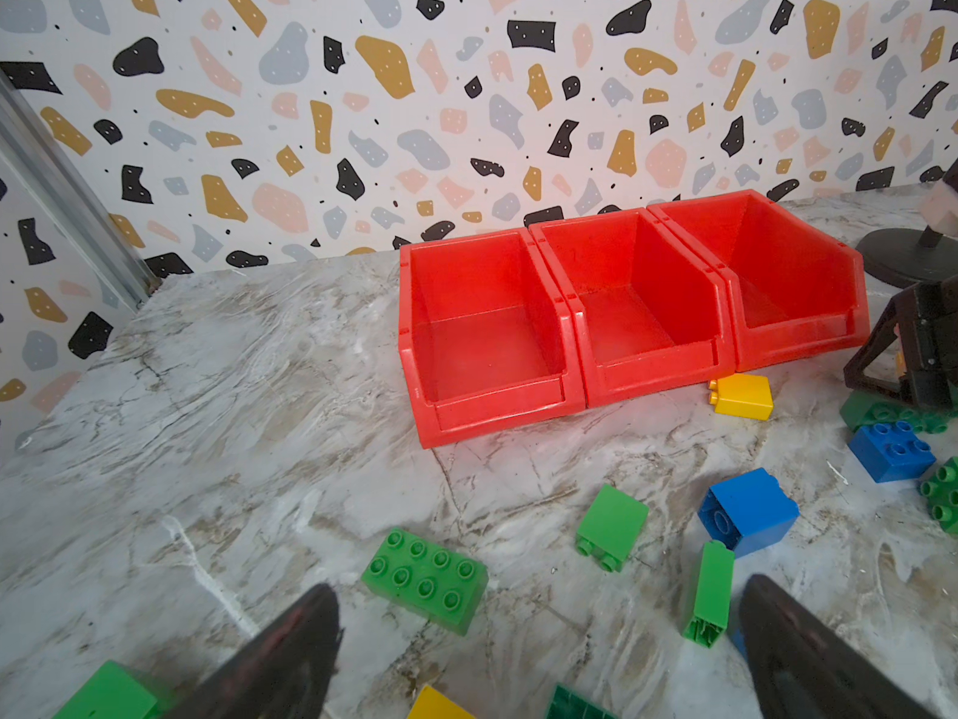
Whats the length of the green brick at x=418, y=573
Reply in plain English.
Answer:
Roughly 65 millimeters at its longest.
